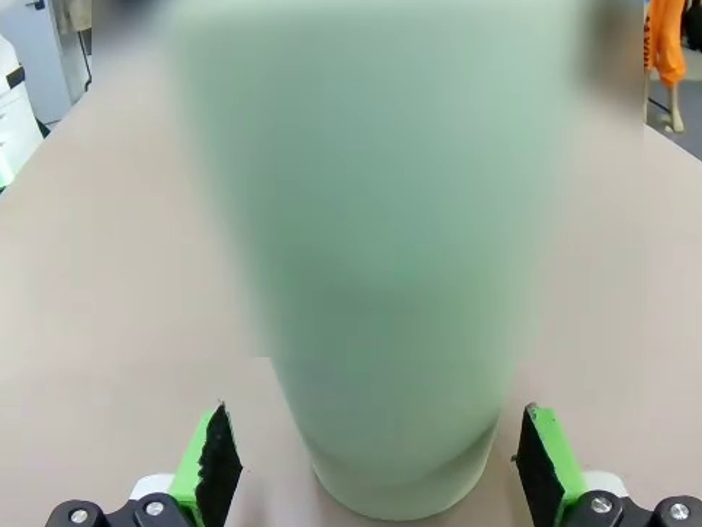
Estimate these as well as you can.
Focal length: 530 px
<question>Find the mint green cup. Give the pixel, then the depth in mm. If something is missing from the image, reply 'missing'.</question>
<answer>(385, 259), 86 mm</answer>
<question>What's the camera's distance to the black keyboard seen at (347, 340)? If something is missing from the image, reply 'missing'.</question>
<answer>missing</answer>
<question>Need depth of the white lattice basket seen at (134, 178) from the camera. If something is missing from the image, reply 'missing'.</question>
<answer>missing</answer>
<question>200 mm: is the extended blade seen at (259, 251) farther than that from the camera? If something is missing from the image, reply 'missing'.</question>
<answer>missing</answer>
